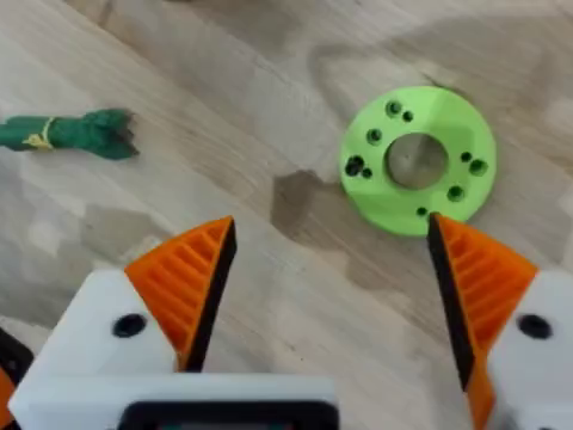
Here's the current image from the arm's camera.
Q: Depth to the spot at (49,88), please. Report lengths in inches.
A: about 12.9 inches
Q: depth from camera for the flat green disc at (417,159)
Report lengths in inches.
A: about 10.4 inches
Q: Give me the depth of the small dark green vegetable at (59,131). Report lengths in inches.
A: about 12.2 inches
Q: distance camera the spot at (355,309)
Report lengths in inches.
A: about 12.2 inches
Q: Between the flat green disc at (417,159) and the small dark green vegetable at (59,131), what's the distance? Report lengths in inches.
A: about 9.5 inches
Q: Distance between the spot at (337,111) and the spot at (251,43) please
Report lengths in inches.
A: about 2.7 inches
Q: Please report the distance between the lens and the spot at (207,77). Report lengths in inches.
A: about 11.5 inches
